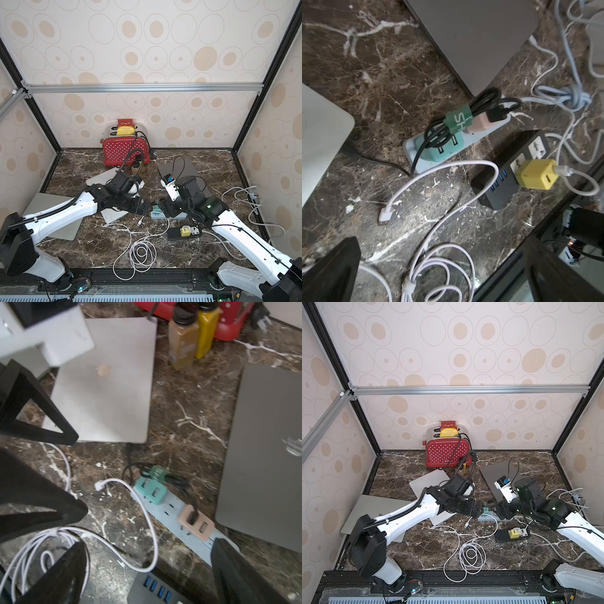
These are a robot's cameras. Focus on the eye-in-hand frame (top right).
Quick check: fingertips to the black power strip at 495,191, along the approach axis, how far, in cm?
Around 13.8 centimetres to go.
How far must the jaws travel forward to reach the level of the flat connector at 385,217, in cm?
Estimated 9.3 centimetres.
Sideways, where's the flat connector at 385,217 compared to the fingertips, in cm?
Estimate: 6.8 centimetres left.
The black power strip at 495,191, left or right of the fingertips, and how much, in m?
Something like 0.085 metres right.
